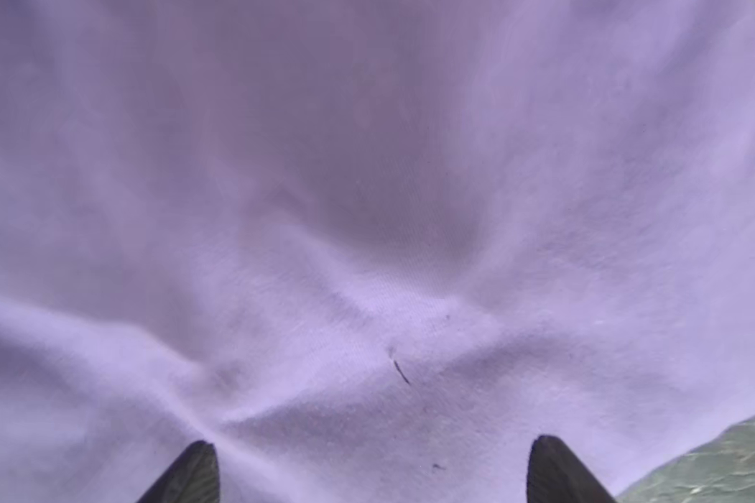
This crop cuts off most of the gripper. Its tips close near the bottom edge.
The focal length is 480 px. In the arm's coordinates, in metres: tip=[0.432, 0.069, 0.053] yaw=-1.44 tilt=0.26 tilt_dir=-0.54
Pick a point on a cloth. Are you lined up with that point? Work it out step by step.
Cloth: pixel (243, 121)
Going straight down, the gripper lands at: (346, 354)
Error right in the image ≈ -0.023 m
Error up in the image ≈ 0.061 m
Image right, in the arm's axes = (cos(yaw), sin(yaw)) = (cos(-1.44), sin(-1.44)) = (0.130, -0.991)
Image up, in the arm's axes = (-sin(yaw), cos(yaw)) = (0.991, 0.130)
Move = error right × image right + error up × image up = -0.023 × (0.130, -0.991) + 0.061 × (0.991, 0.130) = (0.057, 0.031) m
New position = tip + move = (0.432, 0.069) + (0.057, 0.031) = (0.489, 0.100) m
Length of the move = √(0.057² + 0.031²) = 0.065 m
Lined up (within 0.02 m)? 0.065 ≥ 0.02, so no
